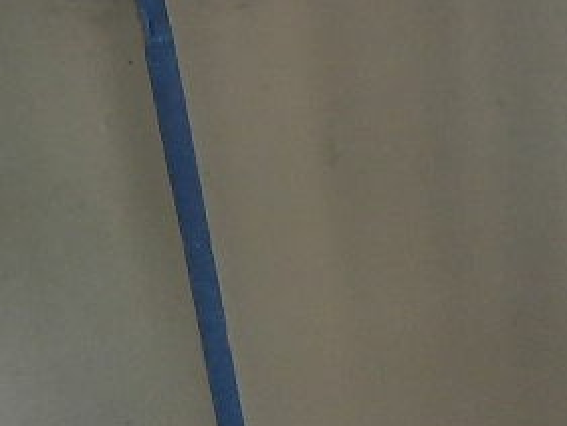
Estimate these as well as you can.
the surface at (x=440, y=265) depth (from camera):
33.0 centimeters
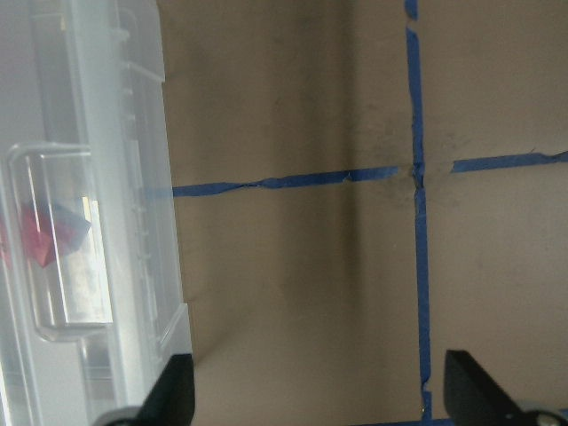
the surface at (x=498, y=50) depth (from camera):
33.2 centimeters
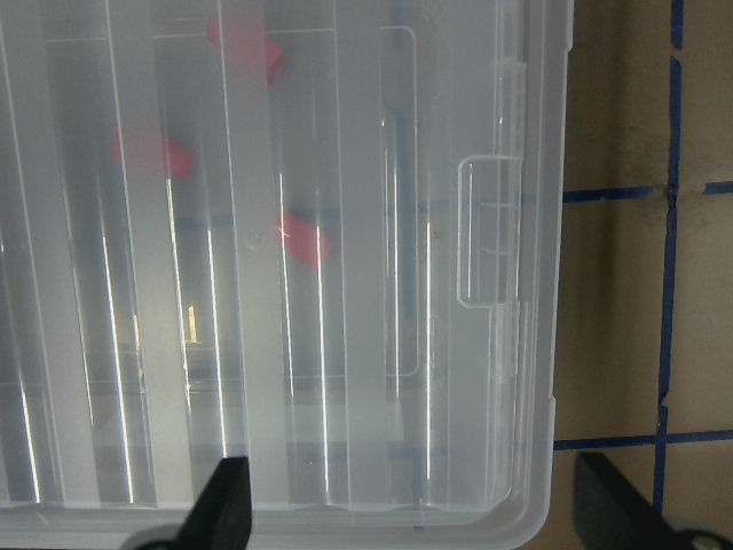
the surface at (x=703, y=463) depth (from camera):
51.8 centimeters
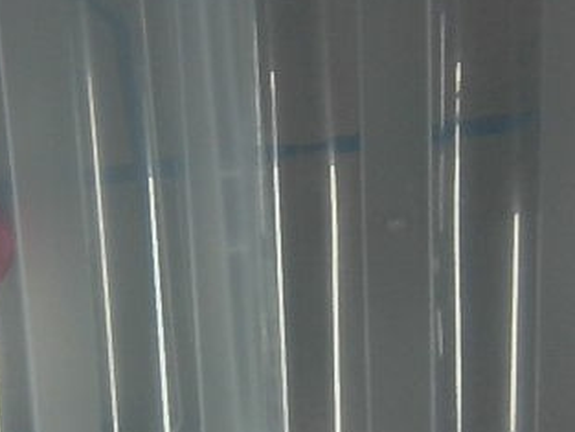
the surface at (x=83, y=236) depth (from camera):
30.1 centimeters
